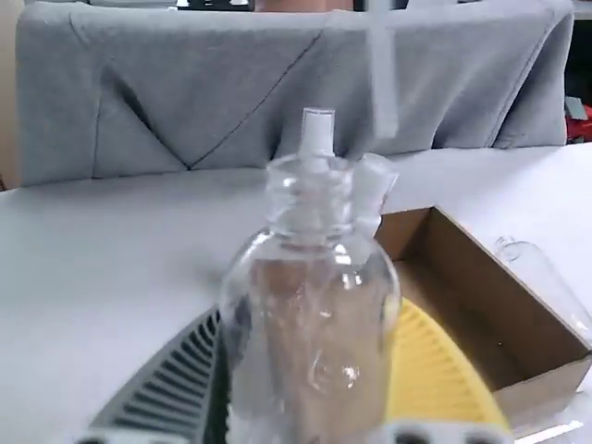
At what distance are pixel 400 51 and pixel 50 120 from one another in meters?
0.341

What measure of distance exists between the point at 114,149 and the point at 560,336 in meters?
0.433

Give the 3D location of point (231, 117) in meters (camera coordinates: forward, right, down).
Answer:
(0.428, -0.067, -0.109)

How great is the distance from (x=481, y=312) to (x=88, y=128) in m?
0.398

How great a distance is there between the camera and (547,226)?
39.9cm

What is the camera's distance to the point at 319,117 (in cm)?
24.2

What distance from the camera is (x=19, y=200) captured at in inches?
18.61

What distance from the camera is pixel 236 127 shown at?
1.439ft

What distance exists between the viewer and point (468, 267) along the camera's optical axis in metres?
0.309

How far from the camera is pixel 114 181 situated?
487 millimetres

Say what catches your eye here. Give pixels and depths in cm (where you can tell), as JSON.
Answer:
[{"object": "cardboard box", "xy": [467, 278], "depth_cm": 31.1}, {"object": "spare bottle", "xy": [541, 278], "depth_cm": 34.1}, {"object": "open clear bottle", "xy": [310, 306]}]

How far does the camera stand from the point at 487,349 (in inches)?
11.18

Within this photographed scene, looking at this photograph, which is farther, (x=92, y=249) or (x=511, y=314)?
(x=92, y=249)

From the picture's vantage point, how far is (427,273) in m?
0.348

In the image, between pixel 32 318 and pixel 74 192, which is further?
pixel 74 192

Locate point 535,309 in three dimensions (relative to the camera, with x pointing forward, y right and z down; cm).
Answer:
(25.2, 14.3, 5.2)

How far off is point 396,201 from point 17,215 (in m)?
0.404
